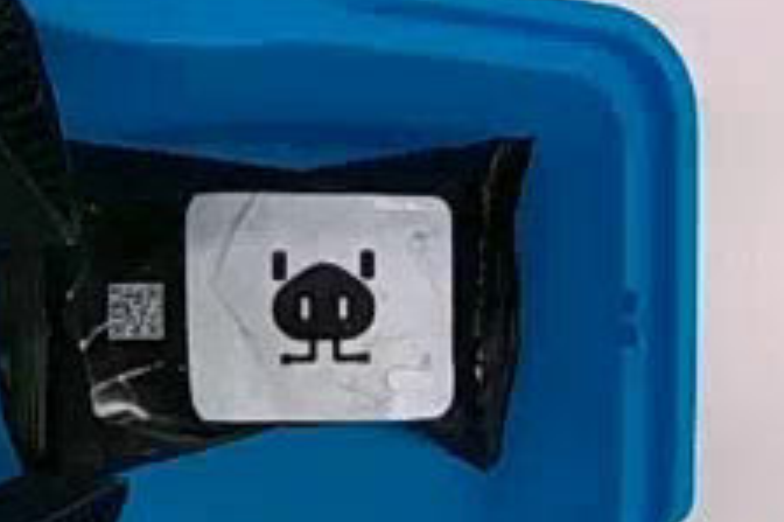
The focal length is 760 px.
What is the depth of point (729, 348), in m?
0.273
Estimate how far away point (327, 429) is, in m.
0.229
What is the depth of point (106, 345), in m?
0.187
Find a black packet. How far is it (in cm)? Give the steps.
Position in the image: (92, 334)
Edges: (260, 165), (262, 427)
Span in the image = √((262 − 260)² + (427 − 165)²) = 262 px
True span ≈ 6.7 cm
Depth = focal length × true span / span in the image = 760 × 6.7 / 262 = 19.4 cm
